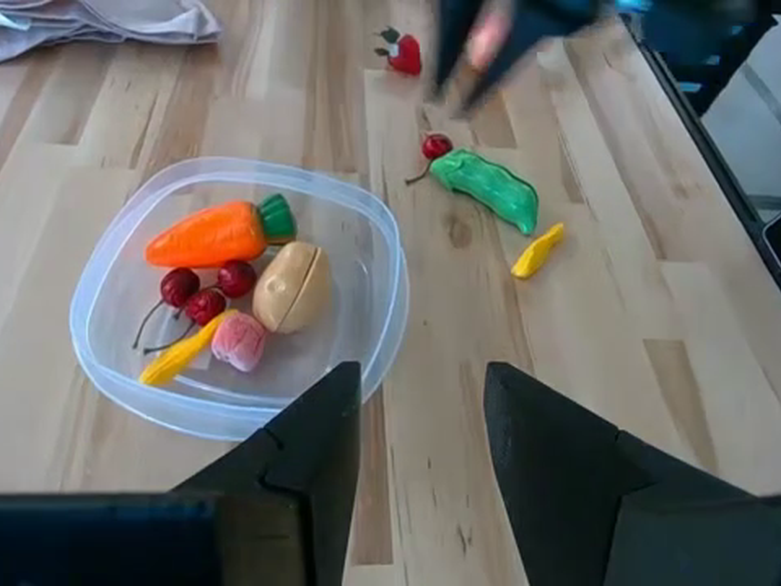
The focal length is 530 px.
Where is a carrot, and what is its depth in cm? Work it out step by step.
Location: (226, 233)
Opposite edges: (145, 250), (294, 220)
Size in pixels = √((294 − 145)² + (250 − 220)²) = 152 px
True size ≈ 9.1 cm
Depth = focal length × true size / size in pixels = 530 × 9.1 / 152 = 31.7 cm
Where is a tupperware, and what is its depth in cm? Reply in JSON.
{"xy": [220, 401], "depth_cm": 29.6}
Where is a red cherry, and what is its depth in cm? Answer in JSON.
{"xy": [238, 277], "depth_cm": 31.7}
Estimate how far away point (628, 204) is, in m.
0.447
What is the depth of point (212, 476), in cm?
6.1
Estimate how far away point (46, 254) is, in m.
0.341
